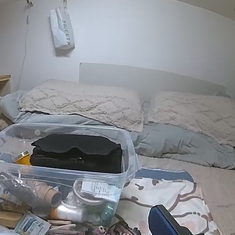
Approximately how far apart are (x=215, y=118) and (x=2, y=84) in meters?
1.521

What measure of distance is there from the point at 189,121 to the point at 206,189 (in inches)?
15.76

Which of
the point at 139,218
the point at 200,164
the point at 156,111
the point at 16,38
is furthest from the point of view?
the point at 16,38

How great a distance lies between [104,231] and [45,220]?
0.150 m

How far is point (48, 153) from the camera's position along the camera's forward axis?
1.524ft

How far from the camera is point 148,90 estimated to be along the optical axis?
4.410 ft

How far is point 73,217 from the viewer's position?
38.6 centimetres

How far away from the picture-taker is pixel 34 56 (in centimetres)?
126.0

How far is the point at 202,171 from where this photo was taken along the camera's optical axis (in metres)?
0.791

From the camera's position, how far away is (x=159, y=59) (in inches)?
51.23

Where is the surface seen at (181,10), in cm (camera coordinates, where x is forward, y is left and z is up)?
(120.0, -53.5, 82.3)

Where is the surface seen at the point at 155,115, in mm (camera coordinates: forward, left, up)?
(986, -201, 14)

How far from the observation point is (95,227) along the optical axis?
1.267ft

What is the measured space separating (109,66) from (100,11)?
1.392ft

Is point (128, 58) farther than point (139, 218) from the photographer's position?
Yes

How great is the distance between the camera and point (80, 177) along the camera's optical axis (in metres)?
0.325

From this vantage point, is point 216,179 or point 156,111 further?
point 156,111

